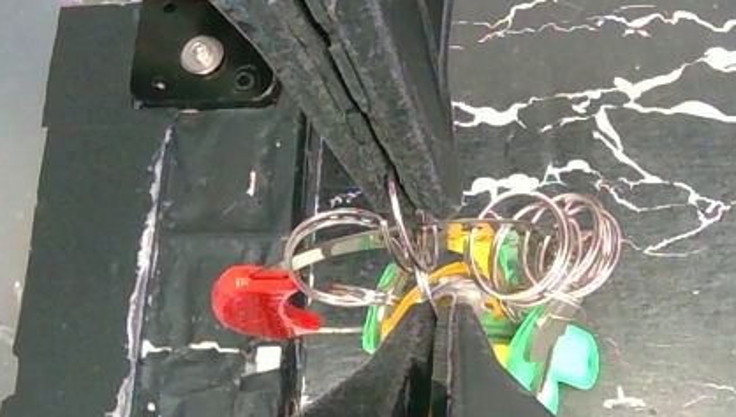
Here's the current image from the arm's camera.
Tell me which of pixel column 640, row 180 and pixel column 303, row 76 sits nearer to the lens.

Pixel column 303, row 76.

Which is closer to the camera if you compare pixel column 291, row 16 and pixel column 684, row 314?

Pixel column 291, row 16.

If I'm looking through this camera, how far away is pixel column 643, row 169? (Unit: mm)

320 millimeters.

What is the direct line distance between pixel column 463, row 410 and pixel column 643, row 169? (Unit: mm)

260 millimeters.

